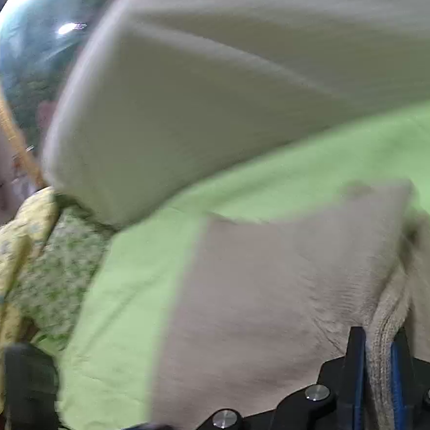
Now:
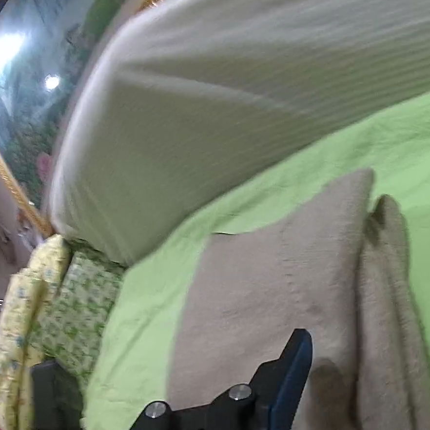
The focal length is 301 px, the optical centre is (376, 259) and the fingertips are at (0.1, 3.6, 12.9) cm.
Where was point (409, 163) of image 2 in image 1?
out of view
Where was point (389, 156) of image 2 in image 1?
[422, 160]
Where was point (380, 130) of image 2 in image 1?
[415, 128]
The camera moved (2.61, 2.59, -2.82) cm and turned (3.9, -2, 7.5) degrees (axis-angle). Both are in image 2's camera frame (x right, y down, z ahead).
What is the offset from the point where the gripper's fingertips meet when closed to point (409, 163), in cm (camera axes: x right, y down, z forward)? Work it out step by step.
Match in image 1: out of view, so can't triangulate
Depth ≈ 27.0 cm
Right of the camera ≈ 3.1 cm
Down from the camera ≈ -9.0 cm
Offset = (right, down, depth) - fingertips = (3.1, -9.0, 27.0) - (0.1, 3.6, 12.9) = (3.0, -12.6, 14.1) cm
Between the fingers? no
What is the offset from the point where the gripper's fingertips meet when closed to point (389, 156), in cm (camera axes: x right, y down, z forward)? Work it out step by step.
Match in image 1: (422, 160)
Lens distortion: small
With the camera's turn undone = (422, 160) rotated by (-3.9, 2, -7.5) degrees = (420, 176)
Parallax in x = 420 - 389 = 31 px
Pixels from centre = 420 - 376 = 44 px
Depth = (focal length * move right - pixels from centre * move ahead) / parallax = (301 * 2.61 - 44 * (-2.82)) / 31 = (785.61 - (-124.08)) / 31 = 909.69 / 31 = 29.3 cm
Right of the camera ≈ 1.3 cm
Down from the camera ≈ -10.5 cm
Offset = (right, down, depth) - fingertips = (1.3, -10.5, 29.3) - (0.1, 3.6, 12.9) = (1.2, -14.1, 16.4) cm
Between the fingers? no
